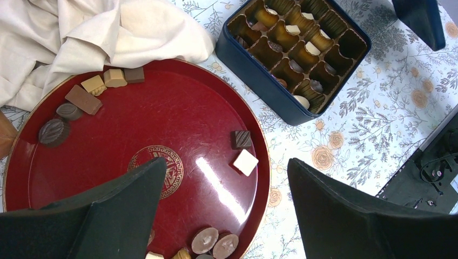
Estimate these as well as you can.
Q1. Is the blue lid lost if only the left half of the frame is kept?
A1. Yes

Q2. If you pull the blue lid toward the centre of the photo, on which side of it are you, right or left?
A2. Left

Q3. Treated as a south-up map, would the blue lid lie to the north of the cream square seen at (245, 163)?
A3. No

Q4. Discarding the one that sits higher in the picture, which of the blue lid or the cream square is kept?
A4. The cream square

